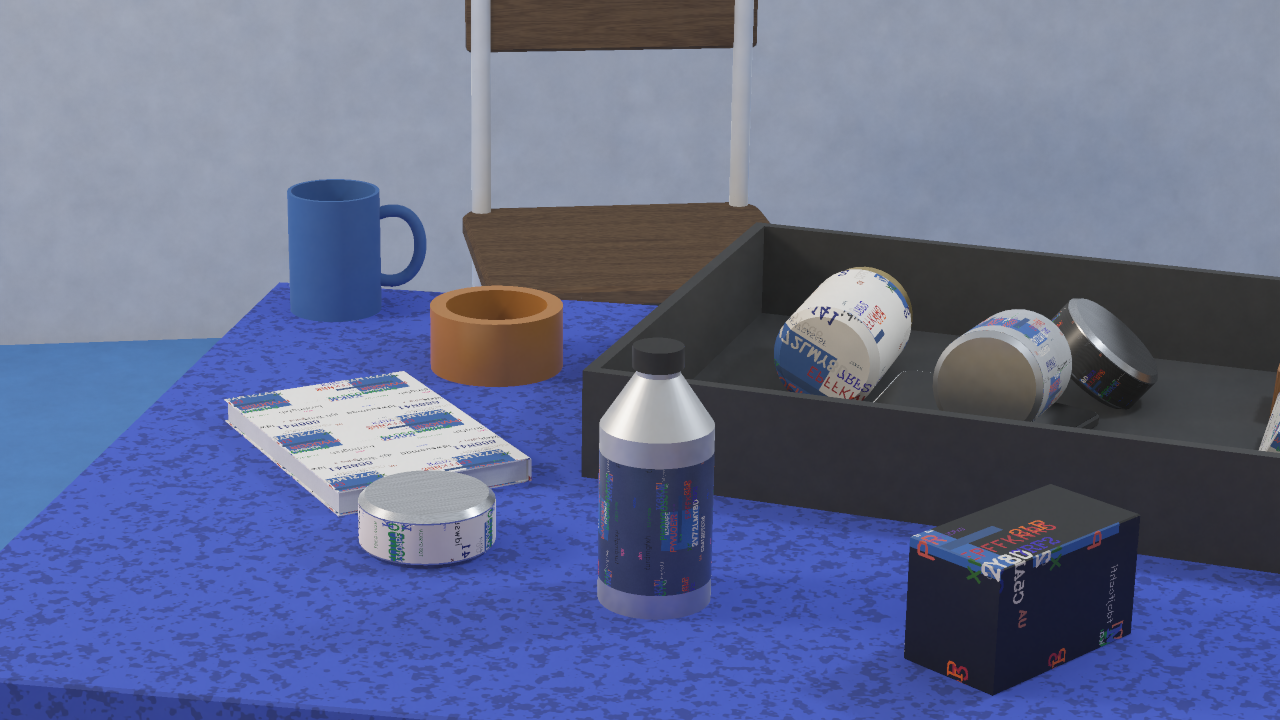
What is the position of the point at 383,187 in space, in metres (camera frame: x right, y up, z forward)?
(-0.458, 0.308, 4.632)

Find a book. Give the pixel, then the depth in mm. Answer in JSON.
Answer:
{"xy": [370, 436], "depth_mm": 1753}

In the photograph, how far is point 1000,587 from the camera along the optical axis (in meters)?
1.402

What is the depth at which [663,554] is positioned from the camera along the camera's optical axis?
1.501 meters

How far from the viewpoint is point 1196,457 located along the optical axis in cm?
158.9

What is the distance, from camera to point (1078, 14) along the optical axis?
15.542 ft

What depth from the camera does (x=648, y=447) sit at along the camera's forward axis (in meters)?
1.480

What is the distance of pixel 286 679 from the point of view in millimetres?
1430

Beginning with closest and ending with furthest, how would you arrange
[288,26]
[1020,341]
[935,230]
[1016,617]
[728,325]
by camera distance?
[1016,617] → [1020,341] → [728,325] → [288,26] → [935,230]

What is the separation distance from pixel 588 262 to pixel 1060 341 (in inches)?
70.50

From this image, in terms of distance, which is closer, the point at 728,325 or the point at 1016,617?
the point at 1016,617

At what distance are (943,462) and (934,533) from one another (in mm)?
202

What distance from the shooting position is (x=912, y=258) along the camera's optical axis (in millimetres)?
2025

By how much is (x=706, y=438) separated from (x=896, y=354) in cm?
42.3

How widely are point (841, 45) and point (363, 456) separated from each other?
3.083 meters

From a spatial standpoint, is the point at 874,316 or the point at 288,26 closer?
the point at 874,316

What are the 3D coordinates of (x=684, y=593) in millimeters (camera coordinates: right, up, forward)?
(26, -136, 1513)

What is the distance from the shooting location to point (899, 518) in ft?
5.465
